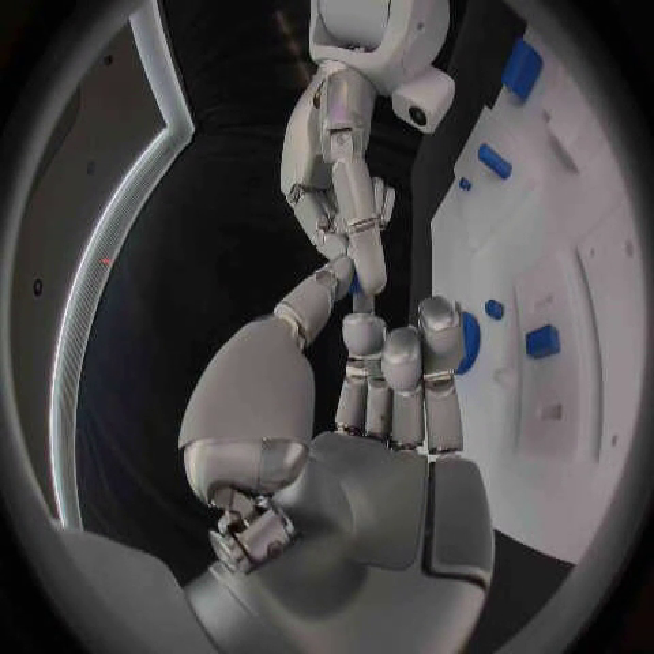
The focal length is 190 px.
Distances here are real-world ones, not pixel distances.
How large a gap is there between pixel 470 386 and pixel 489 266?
0.11 meters

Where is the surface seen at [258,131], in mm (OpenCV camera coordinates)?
(-342, -747, 649)

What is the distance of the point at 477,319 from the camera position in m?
0.17

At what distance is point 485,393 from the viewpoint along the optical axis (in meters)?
0.14

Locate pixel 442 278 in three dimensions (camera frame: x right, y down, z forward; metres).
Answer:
(0.191, -0.065, 0.274)

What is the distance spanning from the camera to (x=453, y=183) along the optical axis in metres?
0.26

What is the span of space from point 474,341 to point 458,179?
0.714 ft

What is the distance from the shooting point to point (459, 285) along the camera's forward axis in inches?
8.49

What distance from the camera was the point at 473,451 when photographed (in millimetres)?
131

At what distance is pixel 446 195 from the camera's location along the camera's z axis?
0.932 feet

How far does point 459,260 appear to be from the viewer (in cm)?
22.1

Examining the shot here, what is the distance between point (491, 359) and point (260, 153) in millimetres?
892

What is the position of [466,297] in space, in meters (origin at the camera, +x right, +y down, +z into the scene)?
(0.177, -0.029, 0.196)

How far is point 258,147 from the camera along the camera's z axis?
616 millimetres

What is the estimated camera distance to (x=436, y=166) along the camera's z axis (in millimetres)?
342
